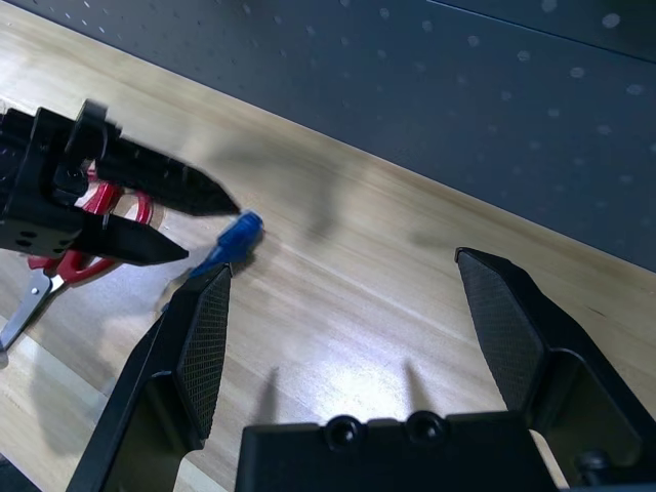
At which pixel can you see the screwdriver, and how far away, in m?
(233, 241), 0.251 m

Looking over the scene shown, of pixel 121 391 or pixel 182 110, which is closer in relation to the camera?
pixel 121 391

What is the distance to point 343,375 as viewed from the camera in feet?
0.676

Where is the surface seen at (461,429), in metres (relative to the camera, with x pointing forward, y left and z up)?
(0.063, -0.022, -0.029)

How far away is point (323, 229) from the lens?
9.91 inches

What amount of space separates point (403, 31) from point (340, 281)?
0.132 metres

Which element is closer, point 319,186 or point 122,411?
point 122,411

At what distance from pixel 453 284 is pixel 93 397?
21.0 cm

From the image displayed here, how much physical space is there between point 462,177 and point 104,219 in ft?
0.687

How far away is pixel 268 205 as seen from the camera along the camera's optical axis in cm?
26.3

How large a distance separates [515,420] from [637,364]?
19.5cm

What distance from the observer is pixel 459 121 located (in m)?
0.218

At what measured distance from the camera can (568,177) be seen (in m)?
0.209

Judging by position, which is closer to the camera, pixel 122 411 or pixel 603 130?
pixel 122 411

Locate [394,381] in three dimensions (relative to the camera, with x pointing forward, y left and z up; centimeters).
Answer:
(20.4, -3.6, -7.0)

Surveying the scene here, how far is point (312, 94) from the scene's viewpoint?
26.5cm

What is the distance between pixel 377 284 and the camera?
23.1 cm

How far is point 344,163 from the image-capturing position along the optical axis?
278 mm
